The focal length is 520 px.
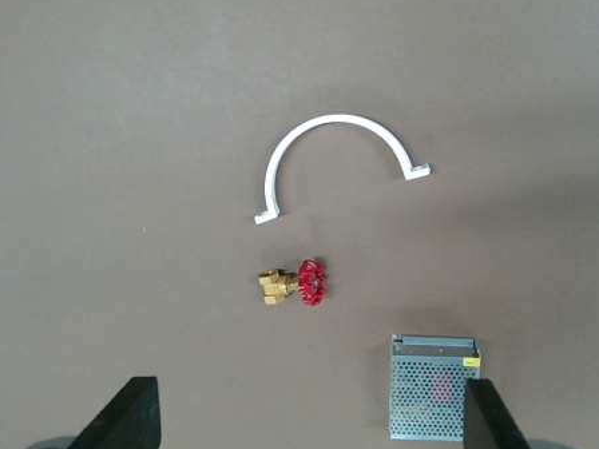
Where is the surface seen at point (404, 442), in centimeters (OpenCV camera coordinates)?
(13.3, 27.5, 64.9)

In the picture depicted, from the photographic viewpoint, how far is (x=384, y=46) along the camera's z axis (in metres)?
0.537

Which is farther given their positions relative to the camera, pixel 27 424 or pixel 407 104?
pixel 27 424

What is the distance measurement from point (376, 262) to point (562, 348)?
242 millimetres

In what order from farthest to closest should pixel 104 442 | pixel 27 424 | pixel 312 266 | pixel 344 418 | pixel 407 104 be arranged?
pixel 27 424 → pixel 344 418 → pixel 312 266 → pixel 407 104 → pixel 104 442

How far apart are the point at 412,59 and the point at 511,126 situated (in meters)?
0.128

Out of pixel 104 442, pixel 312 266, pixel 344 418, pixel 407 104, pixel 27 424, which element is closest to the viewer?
pixel 104 442

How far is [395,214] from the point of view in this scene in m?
0.580

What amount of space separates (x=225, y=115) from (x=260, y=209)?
0.112 meters

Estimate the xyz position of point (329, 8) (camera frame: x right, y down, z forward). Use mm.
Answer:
(32, -227, 537)

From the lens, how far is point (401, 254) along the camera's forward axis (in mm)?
590

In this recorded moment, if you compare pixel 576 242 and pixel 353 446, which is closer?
pixel 576 242

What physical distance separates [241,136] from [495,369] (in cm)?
40.5

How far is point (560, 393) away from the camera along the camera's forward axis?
1.968ft

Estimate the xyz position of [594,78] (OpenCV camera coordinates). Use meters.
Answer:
(0.307, -0.153, 0.510)

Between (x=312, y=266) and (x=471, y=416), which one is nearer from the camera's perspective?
(x=471, y=416)

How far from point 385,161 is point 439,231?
0.101 m

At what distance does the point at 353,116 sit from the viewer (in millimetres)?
539

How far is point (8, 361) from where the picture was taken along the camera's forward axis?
0.708 meters

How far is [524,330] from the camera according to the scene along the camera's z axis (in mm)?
589

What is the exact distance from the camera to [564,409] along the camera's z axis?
1.982ft

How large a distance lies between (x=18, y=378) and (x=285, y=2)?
0.586 meters

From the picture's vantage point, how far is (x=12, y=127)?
2.055 ft
